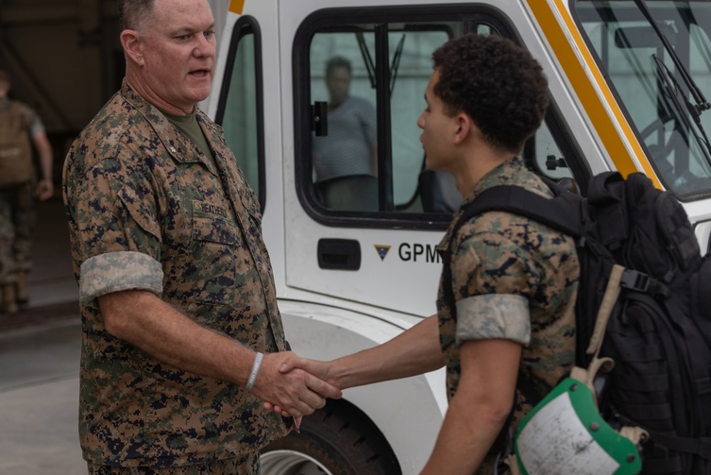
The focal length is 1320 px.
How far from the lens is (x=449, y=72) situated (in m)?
2.50

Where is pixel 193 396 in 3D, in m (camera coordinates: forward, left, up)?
(3.12, 0.38, -0.38)

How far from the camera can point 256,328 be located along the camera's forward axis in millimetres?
3224

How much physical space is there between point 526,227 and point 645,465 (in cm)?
49

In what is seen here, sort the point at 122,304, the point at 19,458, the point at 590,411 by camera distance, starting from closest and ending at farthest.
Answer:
the point at 590,411
the point at 122,304
the point at 19,458

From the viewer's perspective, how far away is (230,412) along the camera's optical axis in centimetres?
318

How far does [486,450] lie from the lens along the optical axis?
2451mm

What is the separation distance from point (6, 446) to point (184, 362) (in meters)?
4.22

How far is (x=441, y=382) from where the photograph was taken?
3.97 meters

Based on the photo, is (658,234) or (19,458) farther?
(19,458)

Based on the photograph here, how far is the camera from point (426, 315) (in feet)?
13.5

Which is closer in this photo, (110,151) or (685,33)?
(110,151)

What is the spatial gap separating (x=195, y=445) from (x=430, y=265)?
4.01 feet

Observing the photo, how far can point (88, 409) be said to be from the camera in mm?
3134

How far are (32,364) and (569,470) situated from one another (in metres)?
7.14

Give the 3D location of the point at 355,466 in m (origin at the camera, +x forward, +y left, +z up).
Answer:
(4.08, 0.00, -0.71)

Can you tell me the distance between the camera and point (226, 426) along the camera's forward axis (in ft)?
10.4

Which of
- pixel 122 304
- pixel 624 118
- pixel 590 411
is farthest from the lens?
pixel 624 118

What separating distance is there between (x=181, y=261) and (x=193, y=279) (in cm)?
5

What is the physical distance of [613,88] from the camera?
152 inches

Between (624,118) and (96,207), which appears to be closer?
(96,207)

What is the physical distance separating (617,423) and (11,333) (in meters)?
8.35

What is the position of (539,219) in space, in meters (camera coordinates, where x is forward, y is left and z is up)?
(2.45, -0.34, 0.03)
